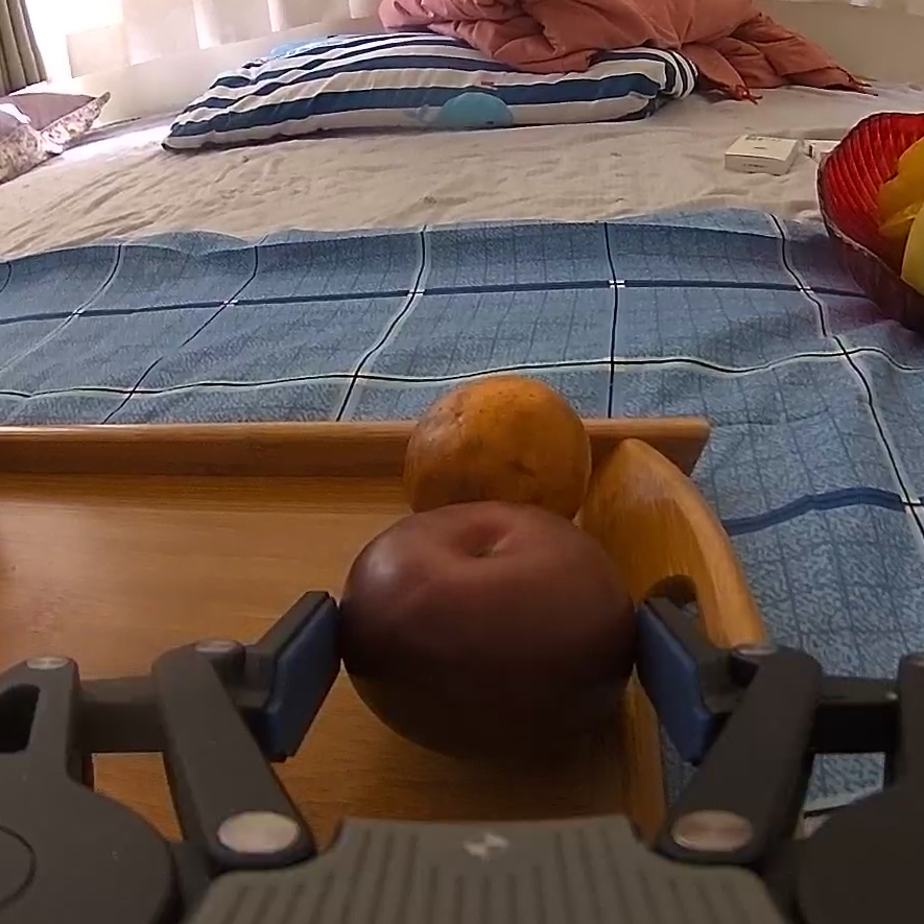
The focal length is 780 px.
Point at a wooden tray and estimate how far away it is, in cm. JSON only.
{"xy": [113, 562], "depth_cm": 23.0}
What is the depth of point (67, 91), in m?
1.397
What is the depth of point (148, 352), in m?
0.372
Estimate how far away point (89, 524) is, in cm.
24.7
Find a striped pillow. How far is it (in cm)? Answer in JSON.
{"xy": [436, 92], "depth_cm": 88.4}
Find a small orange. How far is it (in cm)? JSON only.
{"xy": [499, 442], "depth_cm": 19.9}
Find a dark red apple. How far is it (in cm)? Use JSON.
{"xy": [489, 624], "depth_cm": 11.8}
